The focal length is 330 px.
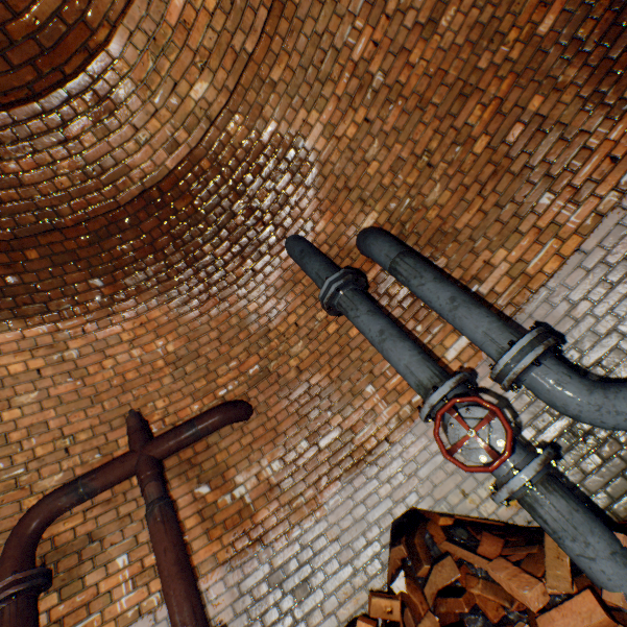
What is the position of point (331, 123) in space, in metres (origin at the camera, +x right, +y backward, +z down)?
(0.17, -3.18, -1.83)

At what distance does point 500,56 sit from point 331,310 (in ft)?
8.51

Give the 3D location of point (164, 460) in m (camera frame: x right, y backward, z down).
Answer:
(-1.43, -3.23, 1.40)

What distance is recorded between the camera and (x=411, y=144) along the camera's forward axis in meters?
3.18

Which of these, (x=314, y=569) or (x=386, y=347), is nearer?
(x=386, y=347)

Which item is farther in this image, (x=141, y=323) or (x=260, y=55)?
(x=141, y=323)

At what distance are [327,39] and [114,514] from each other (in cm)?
452

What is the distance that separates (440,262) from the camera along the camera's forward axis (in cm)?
323

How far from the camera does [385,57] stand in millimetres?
2944

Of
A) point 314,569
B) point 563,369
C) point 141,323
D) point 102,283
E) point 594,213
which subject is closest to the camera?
point 563,369

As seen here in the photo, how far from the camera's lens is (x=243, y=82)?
285 centimetres

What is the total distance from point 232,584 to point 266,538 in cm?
39

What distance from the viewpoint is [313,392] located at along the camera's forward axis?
3503 millimetres

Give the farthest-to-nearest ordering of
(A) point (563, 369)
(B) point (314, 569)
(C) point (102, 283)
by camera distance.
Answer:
(C) point (102, 283), (B) point (314, 569), (A) point (563, 369)

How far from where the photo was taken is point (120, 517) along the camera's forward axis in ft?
9.63

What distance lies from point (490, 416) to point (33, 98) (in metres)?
3.53

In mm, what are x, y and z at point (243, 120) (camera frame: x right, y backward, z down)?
(-638, -3018, -1769)

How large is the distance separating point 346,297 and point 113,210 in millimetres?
2217

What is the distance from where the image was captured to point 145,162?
276 cm

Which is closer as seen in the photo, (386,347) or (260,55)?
(386,347)

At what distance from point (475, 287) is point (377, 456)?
1.80 meters

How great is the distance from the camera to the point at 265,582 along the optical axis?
9.04ft

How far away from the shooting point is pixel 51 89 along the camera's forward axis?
87.9 inches
